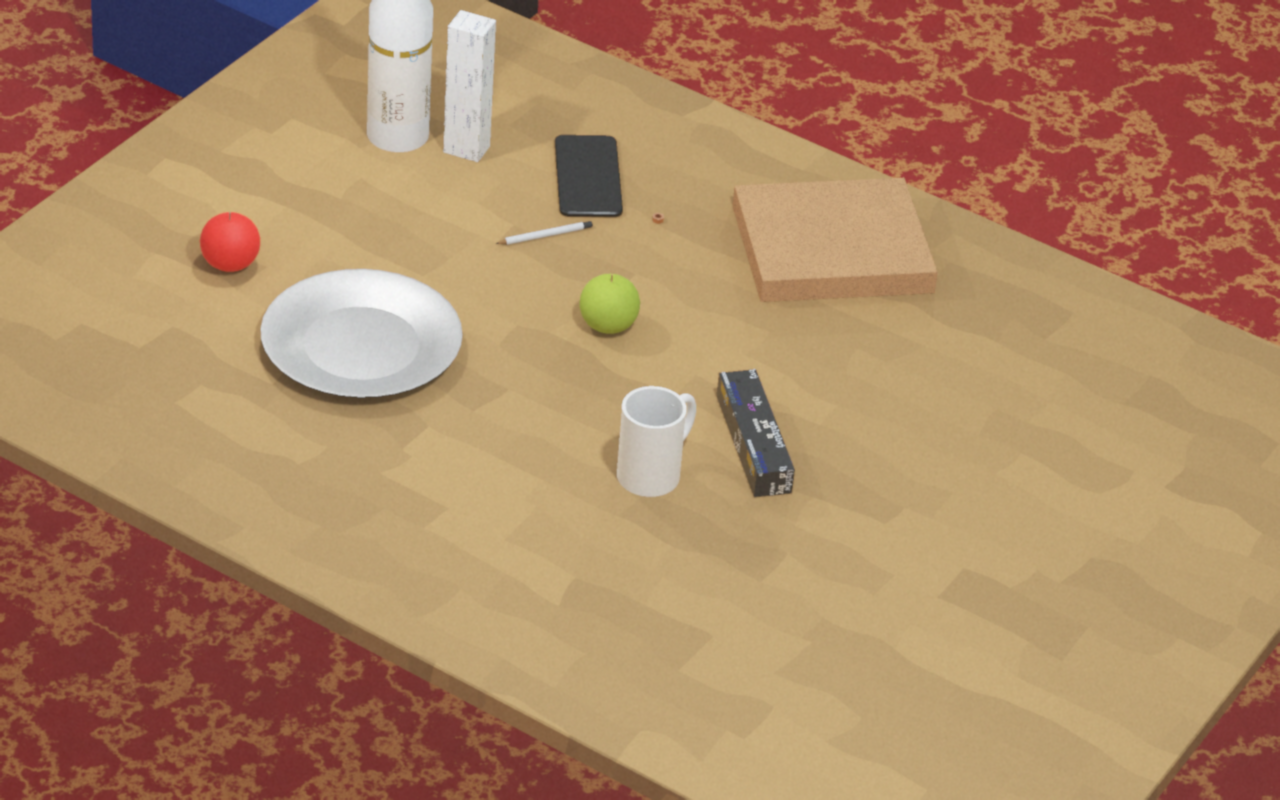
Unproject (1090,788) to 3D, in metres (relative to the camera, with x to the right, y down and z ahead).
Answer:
(0.460, 0.397, 3.734)

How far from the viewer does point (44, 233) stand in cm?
431.6

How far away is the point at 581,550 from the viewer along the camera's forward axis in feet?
12.983

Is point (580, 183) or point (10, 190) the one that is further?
point (10, 190)

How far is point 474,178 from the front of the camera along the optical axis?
4453 mm

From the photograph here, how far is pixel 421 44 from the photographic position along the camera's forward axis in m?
4.393

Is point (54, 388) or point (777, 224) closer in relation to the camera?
point (54, 388)

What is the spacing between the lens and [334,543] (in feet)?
12.927

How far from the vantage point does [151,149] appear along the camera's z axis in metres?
4.455

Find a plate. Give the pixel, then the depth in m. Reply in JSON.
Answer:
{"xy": [361, 332], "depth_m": 4.208}

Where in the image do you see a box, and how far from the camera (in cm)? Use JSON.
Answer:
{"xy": [469, 85], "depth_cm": 441.0}

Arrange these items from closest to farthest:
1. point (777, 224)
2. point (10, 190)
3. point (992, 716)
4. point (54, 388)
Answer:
point (992, 716)
point (54, 388)
point (777, 224)
point (10, 190)

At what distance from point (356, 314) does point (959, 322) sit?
70.7 centimetres

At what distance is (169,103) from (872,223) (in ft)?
5.807

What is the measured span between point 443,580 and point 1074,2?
2.616 m

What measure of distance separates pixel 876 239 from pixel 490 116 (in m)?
0.503

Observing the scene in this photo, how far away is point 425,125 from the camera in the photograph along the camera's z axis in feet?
14.711

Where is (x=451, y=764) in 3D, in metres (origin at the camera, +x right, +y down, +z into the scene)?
(-0.244, 0.472, 4.741)

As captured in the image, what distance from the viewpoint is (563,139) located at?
14.802 feet
